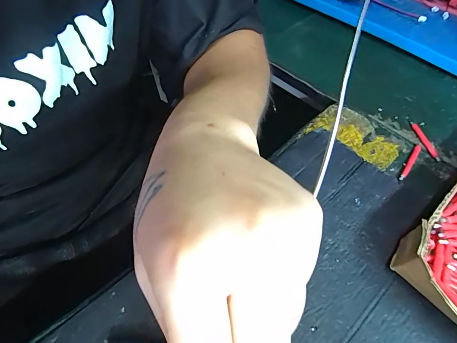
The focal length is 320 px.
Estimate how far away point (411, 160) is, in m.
0.333
